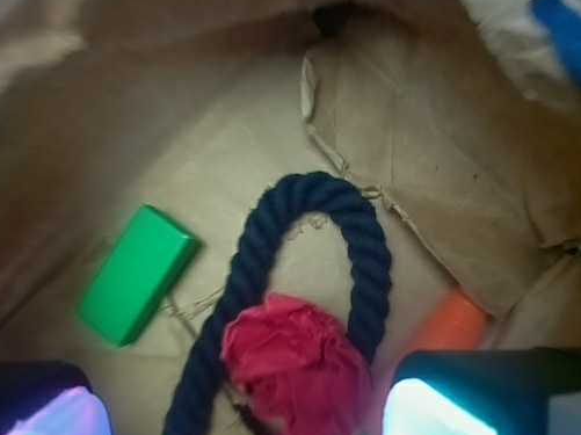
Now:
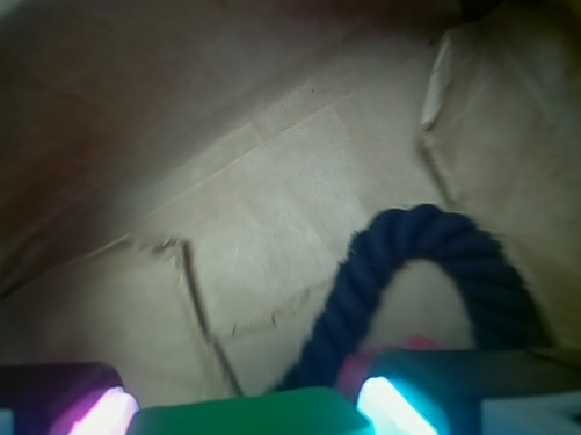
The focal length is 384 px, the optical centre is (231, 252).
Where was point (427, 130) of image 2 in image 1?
[308, 123]
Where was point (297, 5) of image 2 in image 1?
[197, 50]
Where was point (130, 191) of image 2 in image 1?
[96, 215]
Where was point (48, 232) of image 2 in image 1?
[33, 260]
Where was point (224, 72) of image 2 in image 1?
[153, 109]
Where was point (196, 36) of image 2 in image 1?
[126, 86]
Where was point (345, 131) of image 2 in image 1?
[253, 136]
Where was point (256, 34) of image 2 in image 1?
[171, 76]
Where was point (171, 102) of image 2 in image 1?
[116, 138]
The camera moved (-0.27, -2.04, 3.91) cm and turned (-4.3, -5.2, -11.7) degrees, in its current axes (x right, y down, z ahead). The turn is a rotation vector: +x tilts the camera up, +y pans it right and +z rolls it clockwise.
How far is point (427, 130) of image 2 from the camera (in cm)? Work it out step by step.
Same point in image 1: (308, 123)
Lens distortion: small
Corrected for the turn = (308, 123) rotated by (4.3, 5.2, 11.7) degrees = (377, 110)
Parallax in x = 377 - 427 = -50 px
Pixels from centre = 377 - 231 = 146 px
Depth = (focal length * move right - pixels from centre * move ahead) / parallax = (384 * (-0.27) - 146 * 3.91) / (-50) = (-103.68 - 570.86) / (-50) = -674.54 / (-50) = 13.5 cm
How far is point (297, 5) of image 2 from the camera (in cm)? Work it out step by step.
Same point in image 1: (197, 50)
Lens distortion: too large to triangulate
Depth by eye ~ 13.0 cm
